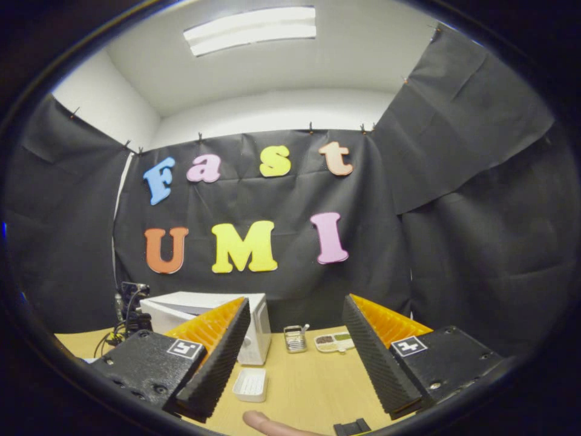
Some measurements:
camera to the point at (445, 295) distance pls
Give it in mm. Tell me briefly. Around 606 mm.
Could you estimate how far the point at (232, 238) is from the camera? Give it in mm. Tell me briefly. 1048 mm or so.
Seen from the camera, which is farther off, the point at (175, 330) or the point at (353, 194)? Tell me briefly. The point at (353, 194), by depth.
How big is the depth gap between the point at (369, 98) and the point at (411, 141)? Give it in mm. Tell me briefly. Something like 953 mm.
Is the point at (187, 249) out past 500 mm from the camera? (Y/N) Y
